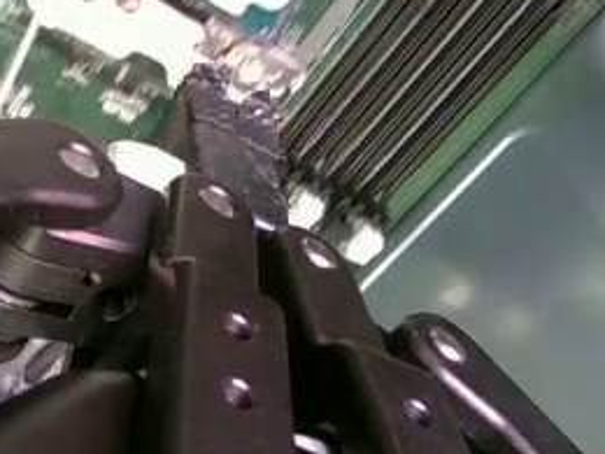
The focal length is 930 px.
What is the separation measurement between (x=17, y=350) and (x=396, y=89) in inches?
6.19

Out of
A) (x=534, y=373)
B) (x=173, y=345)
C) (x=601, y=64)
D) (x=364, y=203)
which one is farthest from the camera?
(x=364, y=203)

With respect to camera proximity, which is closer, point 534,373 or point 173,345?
point 173,345

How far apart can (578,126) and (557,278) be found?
0.131 feet

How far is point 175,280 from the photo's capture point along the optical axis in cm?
9.6

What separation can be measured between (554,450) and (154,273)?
5.1 cm

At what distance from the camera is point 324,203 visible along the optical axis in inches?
9.94

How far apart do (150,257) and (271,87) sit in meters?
0.14

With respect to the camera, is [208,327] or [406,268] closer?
[208,327]

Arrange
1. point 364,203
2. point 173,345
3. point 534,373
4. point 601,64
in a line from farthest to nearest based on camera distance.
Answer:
point 364,203, point 601,64, point 534,373, point 173,345

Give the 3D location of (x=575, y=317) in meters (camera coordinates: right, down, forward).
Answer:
(0.056, 0.019, 0.208)

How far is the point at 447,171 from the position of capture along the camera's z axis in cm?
26.7

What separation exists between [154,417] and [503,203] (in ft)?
0.59

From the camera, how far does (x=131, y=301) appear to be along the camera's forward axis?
113mm

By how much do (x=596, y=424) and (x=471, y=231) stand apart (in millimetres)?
71

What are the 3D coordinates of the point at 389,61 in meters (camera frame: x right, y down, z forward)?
(0.021, -0.042, 0.241)

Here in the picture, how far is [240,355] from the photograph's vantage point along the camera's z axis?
0.293ft

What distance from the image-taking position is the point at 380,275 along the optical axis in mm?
276

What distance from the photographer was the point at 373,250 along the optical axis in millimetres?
258

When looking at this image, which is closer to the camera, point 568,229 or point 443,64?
point 568,229

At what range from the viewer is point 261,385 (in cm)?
8.7

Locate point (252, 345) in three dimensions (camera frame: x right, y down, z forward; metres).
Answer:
(-0.005, 0.012, 0.092)

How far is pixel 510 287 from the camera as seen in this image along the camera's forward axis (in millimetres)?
229
